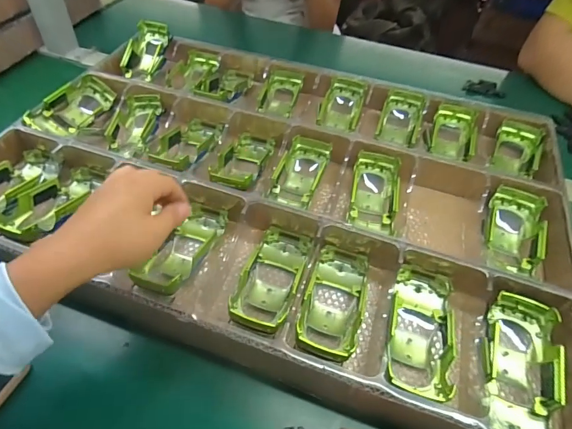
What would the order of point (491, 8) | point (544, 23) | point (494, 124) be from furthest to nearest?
point (491, 8) > point (544, 23) > point (494, 124)

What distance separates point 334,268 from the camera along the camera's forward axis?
0.395m

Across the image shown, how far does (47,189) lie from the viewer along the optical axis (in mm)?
394

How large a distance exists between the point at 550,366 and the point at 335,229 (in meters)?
0.217

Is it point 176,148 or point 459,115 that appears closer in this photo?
point 176,148

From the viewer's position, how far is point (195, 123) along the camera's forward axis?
0.524 m

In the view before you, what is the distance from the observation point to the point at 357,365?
335 millimetres

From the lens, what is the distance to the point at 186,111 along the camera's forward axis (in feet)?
1.695

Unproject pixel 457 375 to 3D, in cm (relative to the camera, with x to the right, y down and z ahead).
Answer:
(15.2, 14.6, 33.2)

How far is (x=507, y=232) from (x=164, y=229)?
1.270ft

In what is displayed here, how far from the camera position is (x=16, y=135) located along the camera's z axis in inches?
17.28

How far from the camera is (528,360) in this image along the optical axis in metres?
0.343

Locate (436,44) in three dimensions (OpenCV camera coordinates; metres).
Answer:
(0.667, -0.758, 1.794)

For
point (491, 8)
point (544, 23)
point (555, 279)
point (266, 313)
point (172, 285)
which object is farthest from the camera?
point (491, 8)

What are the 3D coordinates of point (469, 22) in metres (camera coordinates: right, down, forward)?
(0.825, -0.865, 1.840)

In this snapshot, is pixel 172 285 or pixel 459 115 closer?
pixel 172 285

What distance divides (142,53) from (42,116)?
0.216 m

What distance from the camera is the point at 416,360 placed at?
330 millimetres

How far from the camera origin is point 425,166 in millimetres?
495

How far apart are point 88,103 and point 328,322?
466mm

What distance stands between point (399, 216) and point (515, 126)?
0.261m

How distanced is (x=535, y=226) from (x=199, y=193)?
38.4cm
